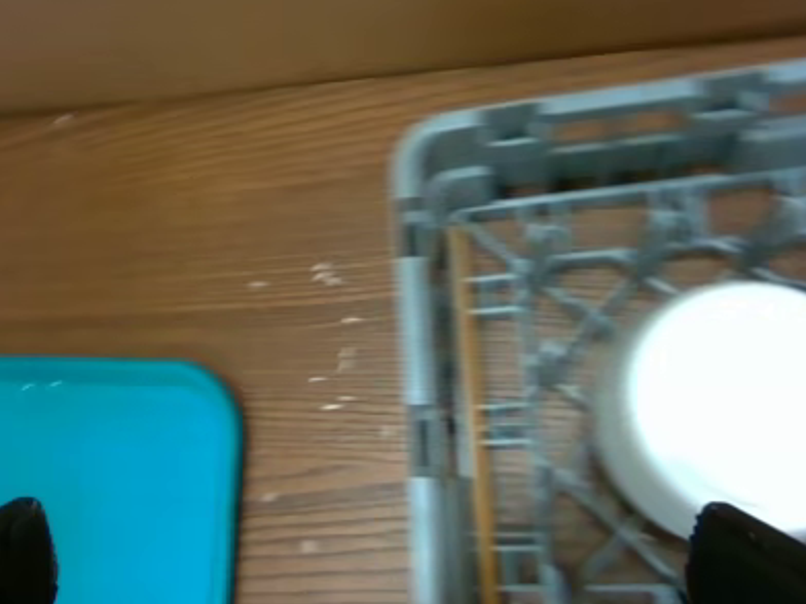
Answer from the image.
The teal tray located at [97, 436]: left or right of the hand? Left.
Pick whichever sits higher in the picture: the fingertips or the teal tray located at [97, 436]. The teal tray located at [97, 436].
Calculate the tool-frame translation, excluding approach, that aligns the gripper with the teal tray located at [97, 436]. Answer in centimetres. Left 17.5 cm, down 18.9 cm.
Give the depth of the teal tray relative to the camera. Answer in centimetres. Approximately 42.5 cm.
